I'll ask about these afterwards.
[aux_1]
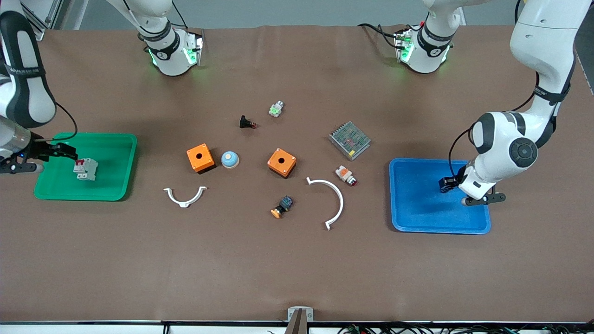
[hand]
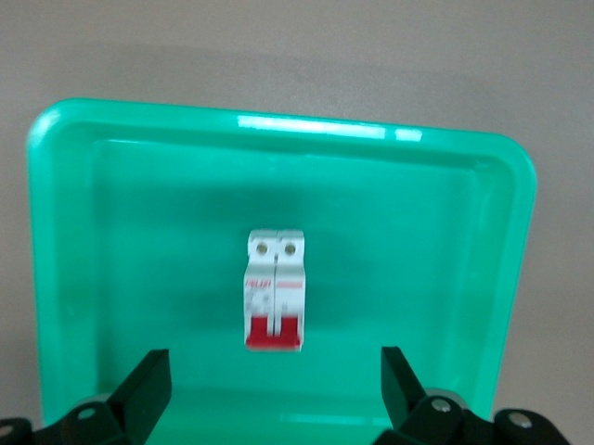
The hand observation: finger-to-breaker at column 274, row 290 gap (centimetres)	5.1
